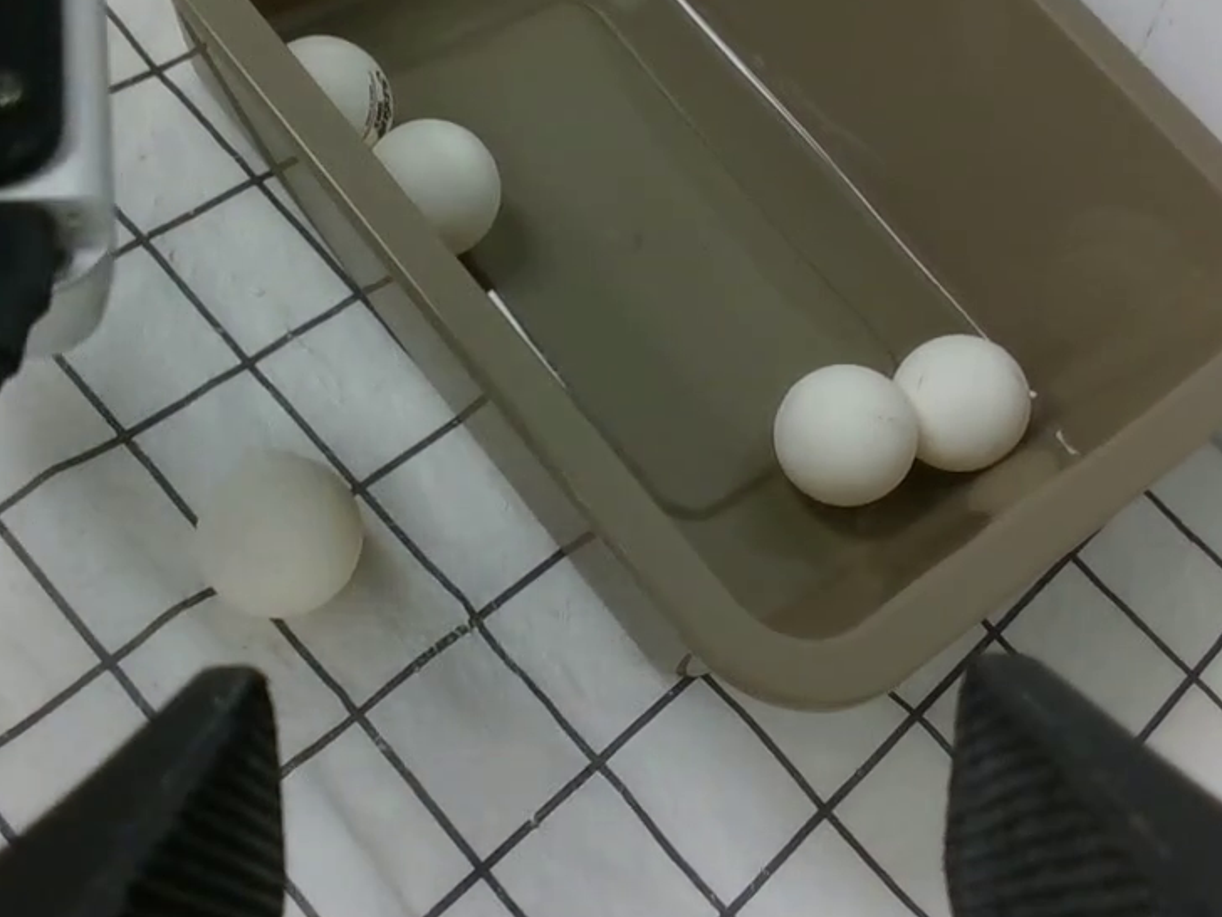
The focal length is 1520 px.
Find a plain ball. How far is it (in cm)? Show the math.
Pixel: (846, 424)
Endpoints: (774, 435), (917, 435)
Size in pixels = 917 - 774 = 143 px
Real size ≈ 3.9 cm
Depth = focal length * real size / size in pixels = 1520 * 3.9 / 143 = 41.5 cm
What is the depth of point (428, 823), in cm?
36.8
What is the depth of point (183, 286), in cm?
42.5
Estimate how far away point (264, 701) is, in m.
0.111
